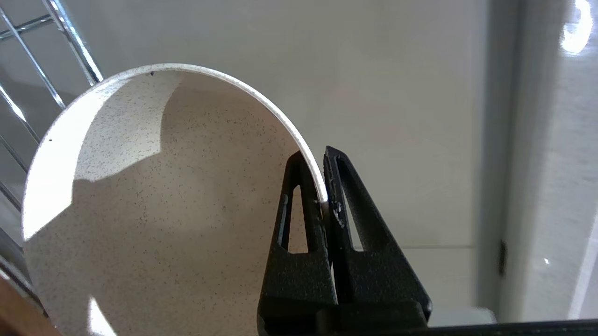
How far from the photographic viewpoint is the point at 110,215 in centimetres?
16.8

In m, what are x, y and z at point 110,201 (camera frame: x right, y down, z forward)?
(-0.105, 0.016, 0.168)

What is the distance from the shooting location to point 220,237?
181 millimetres

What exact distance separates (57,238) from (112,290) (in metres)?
0.040

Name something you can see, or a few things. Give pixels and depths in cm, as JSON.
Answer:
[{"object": "cream-white speckled bowl", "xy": [154, 195], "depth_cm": 17.5}]

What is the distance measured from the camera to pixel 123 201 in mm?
170

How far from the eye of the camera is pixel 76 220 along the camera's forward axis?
0.524 feet

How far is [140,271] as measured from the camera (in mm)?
174

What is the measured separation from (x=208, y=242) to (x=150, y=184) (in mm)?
48

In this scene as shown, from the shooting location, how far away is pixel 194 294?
0.179m

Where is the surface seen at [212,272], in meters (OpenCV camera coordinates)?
(-0.052, 0.060, 0.181)

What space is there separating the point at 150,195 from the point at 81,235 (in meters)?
0.039

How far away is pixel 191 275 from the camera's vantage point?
181mm

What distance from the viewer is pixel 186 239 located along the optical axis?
0.181 meters

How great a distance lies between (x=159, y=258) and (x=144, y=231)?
0.018 meters
